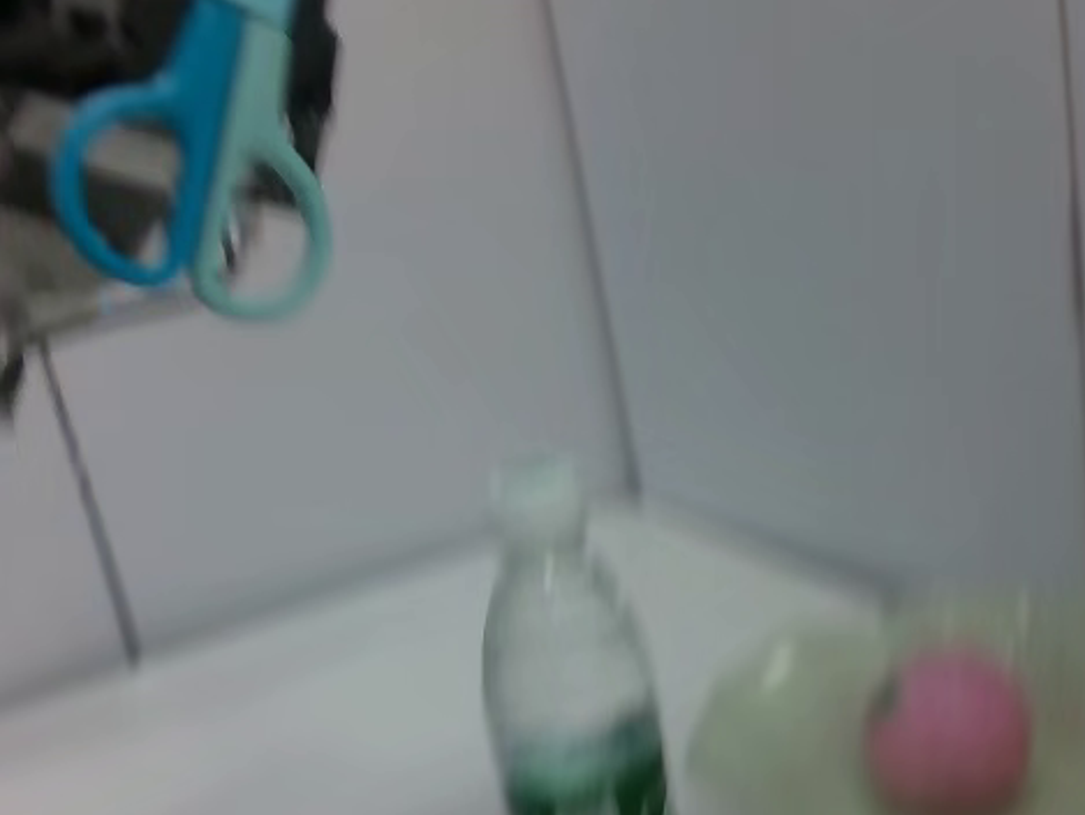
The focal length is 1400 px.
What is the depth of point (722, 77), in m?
0.754
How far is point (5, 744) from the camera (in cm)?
81.1
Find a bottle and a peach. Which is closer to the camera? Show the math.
Bottle: pixel (579, 749), depth ~ 46.5 cm
Peach: pixel (947, 728), depth ~ 53.4 cm
Comparison: 46.5 < 53.4
Closer: bottle
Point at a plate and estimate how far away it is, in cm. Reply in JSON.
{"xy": [810, 749], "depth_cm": 58.8}
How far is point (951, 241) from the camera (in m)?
0.642
